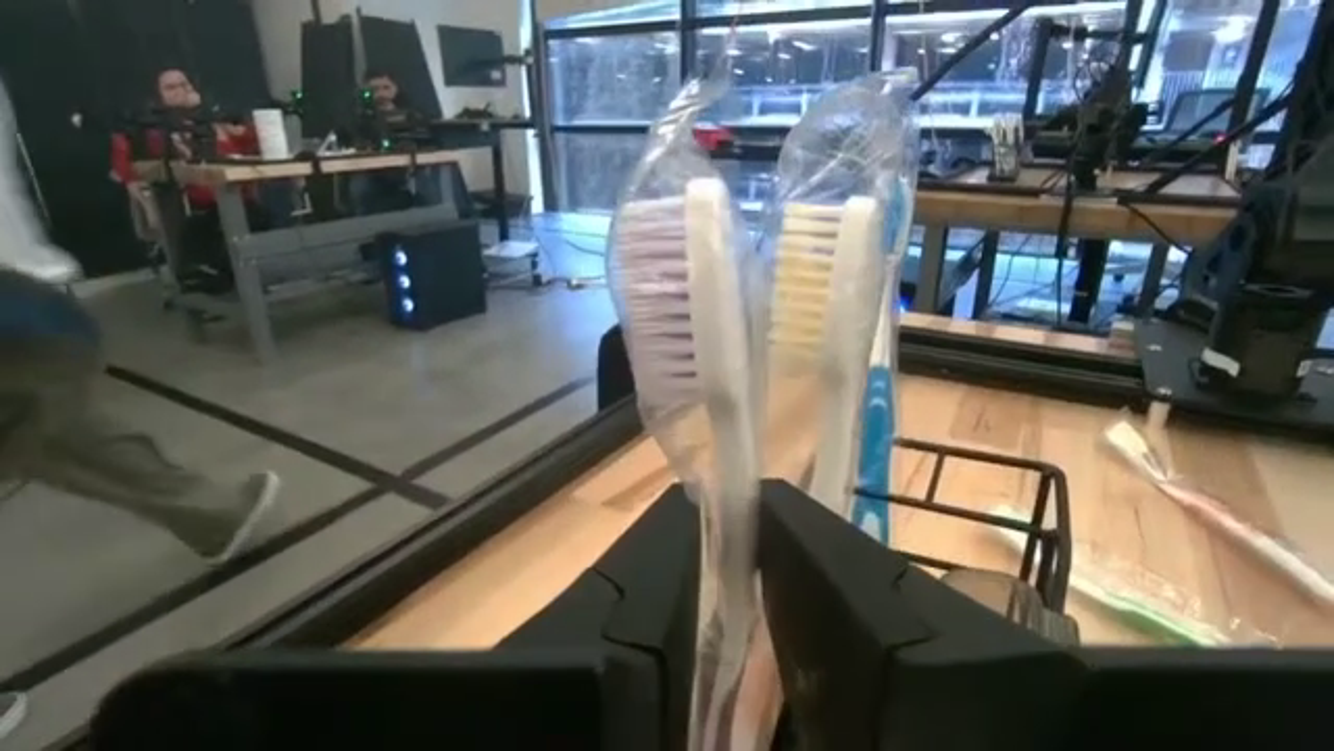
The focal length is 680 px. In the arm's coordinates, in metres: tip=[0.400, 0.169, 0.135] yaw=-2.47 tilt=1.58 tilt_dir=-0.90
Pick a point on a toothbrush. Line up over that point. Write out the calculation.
Toothbrush: pixel (678, 280)
Where the gripper would land: (733, 499)
Gap right in the image ≈ -0.010 m
Gap up in the image ≈ -0.004 m
Image right, in the arm's axes = (cos(yaw), sin(yaw)) = (cos(-2.47), sin(-2.47)) = (-0.783, -0.622)
Image up, in the arm's axes = (-sin(yaw), cos(yaw)) = (0.622, -0.783)
Move = gap right × image right + gap up × image up = -0.010 × (-0.783, -0.622) + (-0.004) × (0.622, -0.783) = (0.005, 0.009) m
New position = tip + move = (0.400, 0.169) + (0.005, 0.009) = (0.405, 0.178) m
Length of the move = √(0.005² + 0.009²) = 0.010 m
Lined up to begin with (within 0.02 m)? 0.010 < 0.02, so yes
